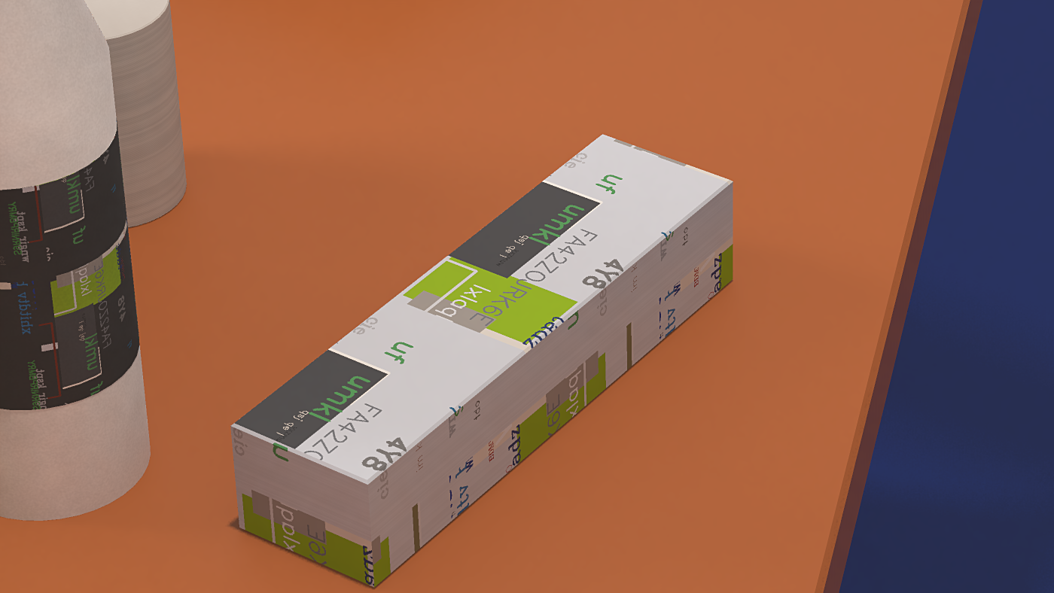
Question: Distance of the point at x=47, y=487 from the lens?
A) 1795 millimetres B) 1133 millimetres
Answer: B) 1133 millimetres

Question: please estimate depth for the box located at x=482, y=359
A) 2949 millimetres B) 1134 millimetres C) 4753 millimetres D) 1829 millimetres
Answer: B) 1134 millimetres

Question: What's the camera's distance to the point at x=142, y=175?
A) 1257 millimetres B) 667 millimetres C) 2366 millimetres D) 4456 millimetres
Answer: A) 1257 millimetres

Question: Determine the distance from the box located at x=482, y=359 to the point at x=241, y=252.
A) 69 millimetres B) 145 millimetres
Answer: B) 145 millimetres

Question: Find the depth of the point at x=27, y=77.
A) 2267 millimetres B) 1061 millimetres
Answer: B) 1061 millimetres

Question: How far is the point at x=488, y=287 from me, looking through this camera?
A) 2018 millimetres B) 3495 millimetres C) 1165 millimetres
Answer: C) 1165 millimetres

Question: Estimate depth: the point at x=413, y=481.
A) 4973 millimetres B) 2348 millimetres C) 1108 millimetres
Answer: C) 1108 millimetres

